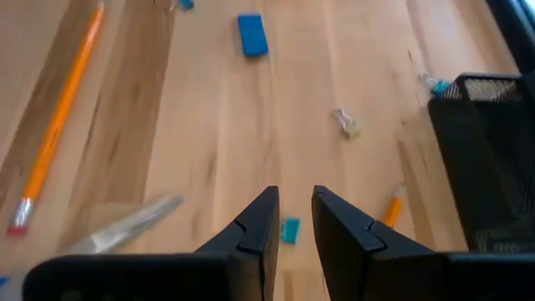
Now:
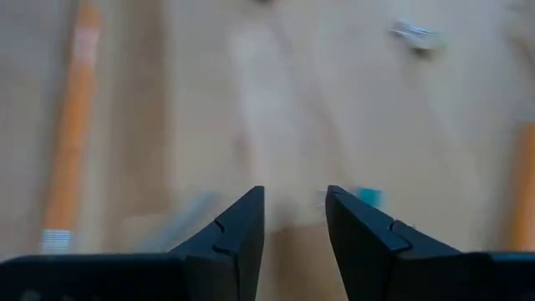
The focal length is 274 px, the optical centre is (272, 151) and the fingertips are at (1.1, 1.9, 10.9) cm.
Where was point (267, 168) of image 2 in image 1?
[227, 190]
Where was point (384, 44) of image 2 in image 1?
[325, 121]
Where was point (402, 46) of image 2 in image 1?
[336, 126]
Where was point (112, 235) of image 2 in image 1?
[77, 215]
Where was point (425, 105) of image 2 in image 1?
[340, 170]
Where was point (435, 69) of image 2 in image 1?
[352, 148]
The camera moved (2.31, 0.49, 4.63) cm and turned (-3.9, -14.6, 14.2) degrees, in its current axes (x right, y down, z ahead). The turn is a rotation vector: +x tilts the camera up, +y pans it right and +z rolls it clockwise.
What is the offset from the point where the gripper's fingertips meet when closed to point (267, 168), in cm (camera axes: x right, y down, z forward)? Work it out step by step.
Same point in image 1: (227, 190)
Lens distortion: small
Without the rotation = (227, 190) rotated by (3.9, 14.6, -14.2) degrees = (305, 172)
Shift in x = 305 - 267 = 38 px
Pixels from centre = 305 - 272 = 33 px
Depth = (focal length * move right - pixels from centre * move ahead) / shift = (274 * 2.31 - 33 * 4.63) / 38 = (632.94 - 152.79) / 38 = 480.15 / 38 = 12.6 cm
Right of the camera = (x - centre x) * depth / focal length = (267 - 272) * 12.6 / 274 = -0.2 cm
Down from the camera = (y - centre y) * depth / focal length = (168 - 151) * 12.6 / 274 = 0.8 cm
From the fingertips = (right, down, depth) - fingertips = (-0.2, 0.8, 12.6) - (1.1, 1.9, 10.9) = (-1.3, -1.1, 1.7) cm
Would closing now pinch that exact spot? no
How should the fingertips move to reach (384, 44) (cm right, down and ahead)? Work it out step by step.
Same point in image 1: (325, 121)
Lens distortion: small
Without the rotation = (325, 121) rotated by (3.9, 14.6, -14.2) degrees = (391, 76)
Shift in y = 76 - 44 = 32 px
Pixels from centre = 76 - 151 = -75 px
Depth = (focal length * move down - pixels from centre * move ahead) / shift = (274 * 0.49 - (-75) * 4.63) / 32 = (134.26 - (-347.25)) / 32 = 481.51 / 32 = 15.0 cm
Right of the camera = (x - centre x) * depth / focal length = (384 - 272) * 15.0 / 274 = 6.1 cm
Down from the camera = (y - centre y) * depth / focal length = (44 - 151) * 15.0 / 274 = -5.9 cm
From the fingertips = (right, down, depth) - fingertips = (6.1, -5.9, 15.0) - (1.1, 1.9, 10.9) = (5.0, -7.8, 4.1) cm
Would closing now pinch that exact spot? no
